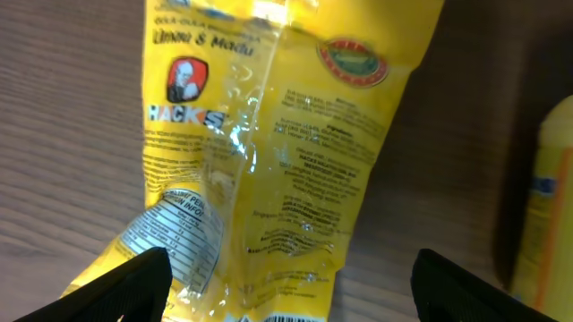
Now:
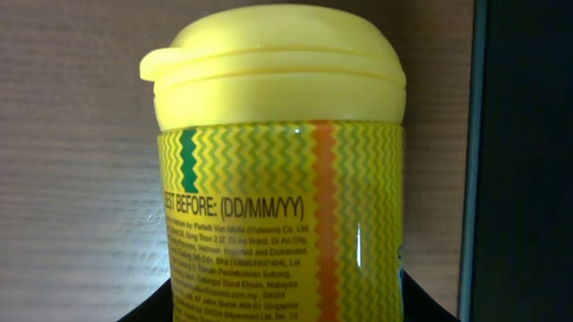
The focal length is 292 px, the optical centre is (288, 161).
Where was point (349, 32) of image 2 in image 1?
out of view
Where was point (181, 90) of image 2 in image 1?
out of view
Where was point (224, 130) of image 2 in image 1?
out of view
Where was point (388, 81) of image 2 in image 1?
out of view
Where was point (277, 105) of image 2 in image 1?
out of view
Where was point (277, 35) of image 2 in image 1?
out of view
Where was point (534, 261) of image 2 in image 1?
out of view
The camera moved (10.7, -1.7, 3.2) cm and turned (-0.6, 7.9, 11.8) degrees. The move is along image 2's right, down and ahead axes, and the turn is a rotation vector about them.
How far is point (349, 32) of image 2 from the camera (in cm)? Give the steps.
Same point in image 1: out of view, so can't triangulate
Depth ≈ 5.2 cm
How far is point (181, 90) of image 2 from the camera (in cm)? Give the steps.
Same point in image 1: out of view, so can't triangulate
Depth ≈ 5.3 cm
